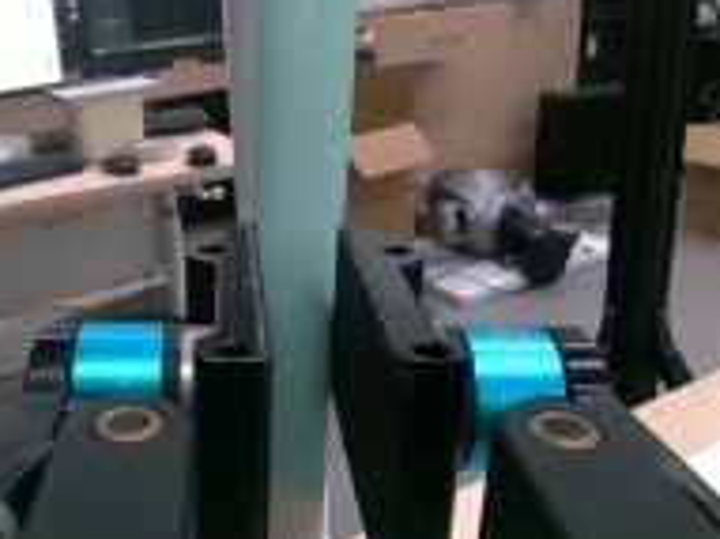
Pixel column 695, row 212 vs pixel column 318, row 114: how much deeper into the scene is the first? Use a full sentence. Along the optical axis, pixel column 695, row 212 is offset behind pixel column 318, row 114 by 2.96 meters.
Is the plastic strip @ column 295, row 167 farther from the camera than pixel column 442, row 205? No.
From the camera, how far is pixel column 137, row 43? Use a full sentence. Judging by eye, pixel column 137, row 43 is 1.87 meters from the camera.
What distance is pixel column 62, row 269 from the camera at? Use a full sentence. Measured from the camera, pixel column 62, row 269 is 1.96 meters away.
